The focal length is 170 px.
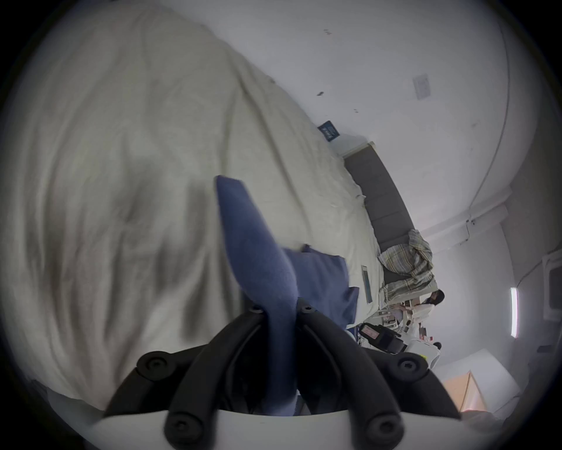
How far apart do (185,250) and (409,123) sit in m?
1.729

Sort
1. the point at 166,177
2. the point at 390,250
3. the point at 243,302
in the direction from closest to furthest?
1. the point at 166,177
2. the point at 243,302
3. the point at 390,250

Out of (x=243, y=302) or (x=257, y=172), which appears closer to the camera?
(x=243, y=302)

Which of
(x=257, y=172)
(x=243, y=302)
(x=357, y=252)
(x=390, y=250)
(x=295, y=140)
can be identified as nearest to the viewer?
(x=243, y=302)

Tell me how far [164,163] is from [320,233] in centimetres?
35.4

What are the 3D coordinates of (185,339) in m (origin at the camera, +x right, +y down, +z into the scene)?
(-0.086, 0.103, 0.111)

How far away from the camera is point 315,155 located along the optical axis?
61.6cm

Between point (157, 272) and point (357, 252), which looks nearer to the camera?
point (157, 272)

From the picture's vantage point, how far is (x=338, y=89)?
0.821 metres

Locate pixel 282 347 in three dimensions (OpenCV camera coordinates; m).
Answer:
(0.001, 0.068, 0.077)

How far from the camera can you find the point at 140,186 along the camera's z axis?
0.118m

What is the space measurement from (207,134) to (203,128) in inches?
0.43

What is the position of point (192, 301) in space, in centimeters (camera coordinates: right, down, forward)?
(-8.3, 7.1, 13.1)

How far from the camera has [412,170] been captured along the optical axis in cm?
150.3

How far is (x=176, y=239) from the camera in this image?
0.138 m

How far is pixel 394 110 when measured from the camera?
0.901 meters

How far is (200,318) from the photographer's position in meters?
0.131

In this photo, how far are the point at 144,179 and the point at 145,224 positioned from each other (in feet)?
0.152

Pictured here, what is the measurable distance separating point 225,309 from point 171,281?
0.064 meters

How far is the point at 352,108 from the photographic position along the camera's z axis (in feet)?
3.102

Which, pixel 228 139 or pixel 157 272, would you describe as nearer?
pixel 157 272

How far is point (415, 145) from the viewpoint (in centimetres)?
117.7

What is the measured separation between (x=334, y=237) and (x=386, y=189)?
78.4cm
